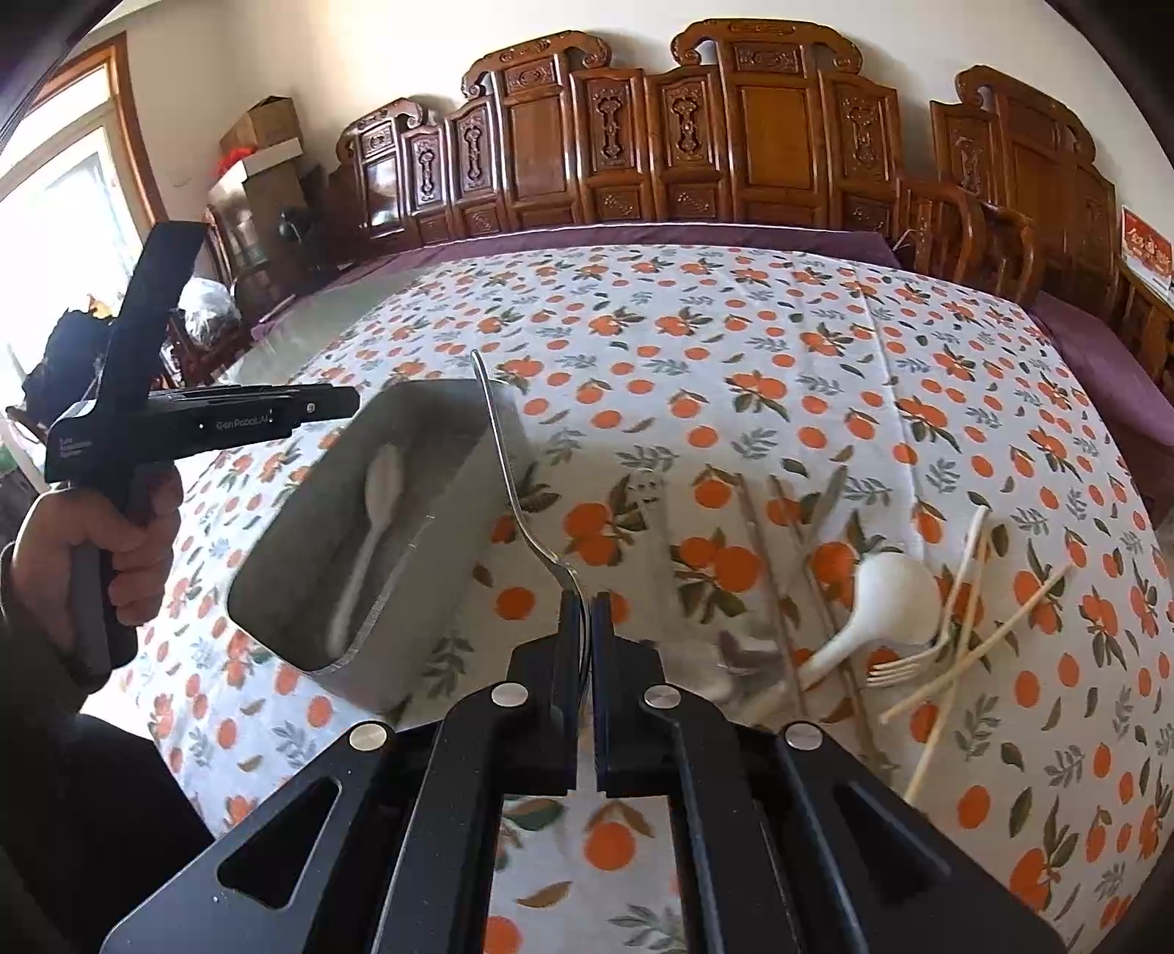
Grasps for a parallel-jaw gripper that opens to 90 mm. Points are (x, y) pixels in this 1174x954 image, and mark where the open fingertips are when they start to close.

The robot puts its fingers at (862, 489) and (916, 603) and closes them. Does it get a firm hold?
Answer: No

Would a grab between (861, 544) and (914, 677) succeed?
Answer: Yes

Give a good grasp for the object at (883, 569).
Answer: [[849, 552], [888, 671]]

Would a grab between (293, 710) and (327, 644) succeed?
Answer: Yes

